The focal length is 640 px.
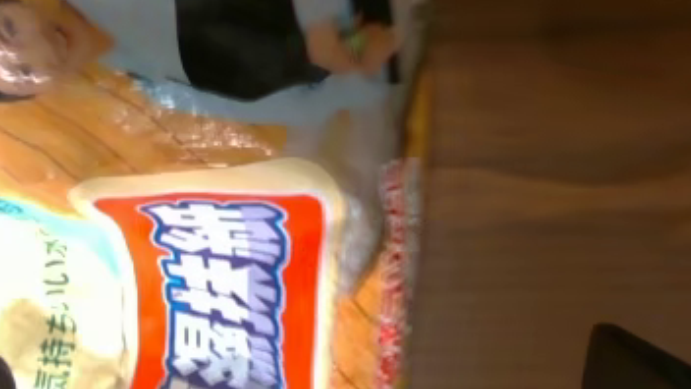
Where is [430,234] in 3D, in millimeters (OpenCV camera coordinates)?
(21, 10, 165)

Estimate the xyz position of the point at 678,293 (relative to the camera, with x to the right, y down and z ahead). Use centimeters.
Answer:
(8.8, 2.6, 18.1)

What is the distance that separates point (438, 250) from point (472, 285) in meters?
0.01

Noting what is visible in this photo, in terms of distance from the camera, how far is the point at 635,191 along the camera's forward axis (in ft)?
0.55

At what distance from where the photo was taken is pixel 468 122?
0.512 ft

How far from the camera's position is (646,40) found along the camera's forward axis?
0.510 feet

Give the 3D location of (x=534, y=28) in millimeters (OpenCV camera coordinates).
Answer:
(43, -39, 150)

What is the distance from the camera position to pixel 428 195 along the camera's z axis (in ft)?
0.53

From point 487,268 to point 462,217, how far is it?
0.02m

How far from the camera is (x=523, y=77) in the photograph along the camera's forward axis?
0.15 m

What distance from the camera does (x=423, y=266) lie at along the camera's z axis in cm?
16.8

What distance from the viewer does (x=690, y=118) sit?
0.16 metres

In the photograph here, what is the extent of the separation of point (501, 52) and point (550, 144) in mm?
27

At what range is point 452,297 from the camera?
0.17 meters

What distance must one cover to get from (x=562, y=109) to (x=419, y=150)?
37 millimetres

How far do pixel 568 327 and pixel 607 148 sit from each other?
50 mm

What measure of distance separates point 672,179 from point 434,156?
0.06 meters

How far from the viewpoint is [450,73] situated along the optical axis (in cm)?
15.1
